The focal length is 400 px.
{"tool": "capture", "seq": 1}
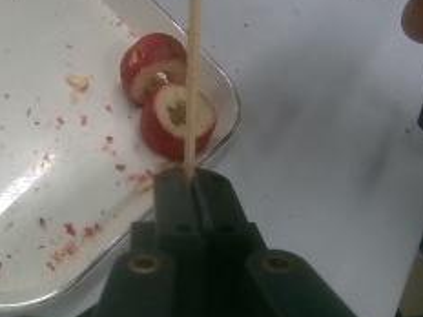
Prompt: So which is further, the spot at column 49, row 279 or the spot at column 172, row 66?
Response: The spot at column 172, row 66

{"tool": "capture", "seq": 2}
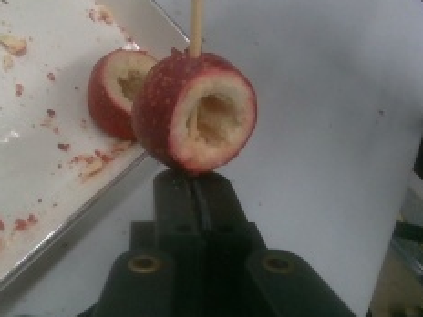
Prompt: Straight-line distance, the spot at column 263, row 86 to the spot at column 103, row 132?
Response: About 10.3cm

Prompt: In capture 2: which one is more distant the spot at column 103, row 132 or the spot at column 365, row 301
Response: The spot at column 365, row 301

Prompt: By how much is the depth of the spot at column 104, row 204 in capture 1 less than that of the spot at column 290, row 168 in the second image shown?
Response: 5.2cm

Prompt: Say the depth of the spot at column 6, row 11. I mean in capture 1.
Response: About 16.6cm

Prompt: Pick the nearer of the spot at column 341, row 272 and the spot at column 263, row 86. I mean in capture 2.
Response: The spot at column 341, row 272

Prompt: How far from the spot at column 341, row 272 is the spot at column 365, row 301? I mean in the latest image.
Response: About 1.7cm

